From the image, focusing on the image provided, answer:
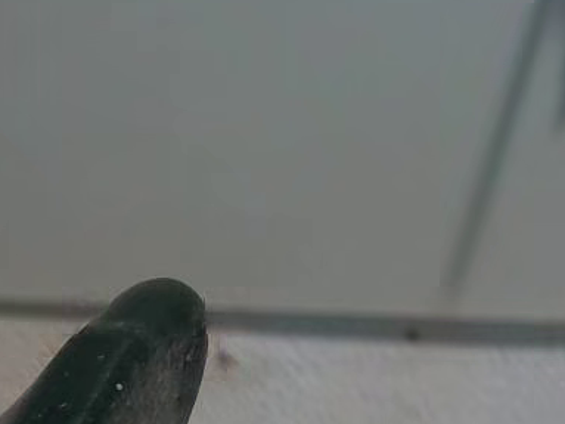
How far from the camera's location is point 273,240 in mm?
152

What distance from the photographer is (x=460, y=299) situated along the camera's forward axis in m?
0.158

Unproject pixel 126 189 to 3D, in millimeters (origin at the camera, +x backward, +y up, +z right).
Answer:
(-147, 5, -36)

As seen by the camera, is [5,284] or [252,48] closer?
[252,48]

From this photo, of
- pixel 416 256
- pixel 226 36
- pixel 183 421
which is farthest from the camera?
pixel 416 256

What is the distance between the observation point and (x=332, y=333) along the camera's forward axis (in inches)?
6.48

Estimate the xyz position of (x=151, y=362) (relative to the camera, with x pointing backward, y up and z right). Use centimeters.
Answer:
(-7.5, -1.8, -1.6)

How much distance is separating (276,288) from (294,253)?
0.012 metres

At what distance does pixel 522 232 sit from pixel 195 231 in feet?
0.270

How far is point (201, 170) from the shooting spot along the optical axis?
0.475ft

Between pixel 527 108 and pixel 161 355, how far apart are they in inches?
3.98

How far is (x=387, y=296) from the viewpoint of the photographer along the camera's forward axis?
0.521 ft

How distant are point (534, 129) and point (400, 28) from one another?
0.040m

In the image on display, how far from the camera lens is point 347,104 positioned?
0.137m

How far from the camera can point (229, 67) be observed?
13.5 cm

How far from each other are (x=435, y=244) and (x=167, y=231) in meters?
0.067

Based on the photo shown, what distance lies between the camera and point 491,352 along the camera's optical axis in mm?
166

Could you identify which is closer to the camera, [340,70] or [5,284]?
[340,70]

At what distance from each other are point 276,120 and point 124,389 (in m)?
0.083

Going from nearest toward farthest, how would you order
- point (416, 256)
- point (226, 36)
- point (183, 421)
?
point (183, 421)
point (226, 36)
point (416, 256)

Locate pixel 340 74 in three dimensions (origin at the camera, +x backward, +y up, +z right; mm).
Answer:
(-135, 30, 13)

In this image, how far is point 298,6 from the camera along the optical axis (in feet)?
0.424

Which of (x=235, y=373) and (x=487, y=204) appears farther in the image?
(x=235, y=373)
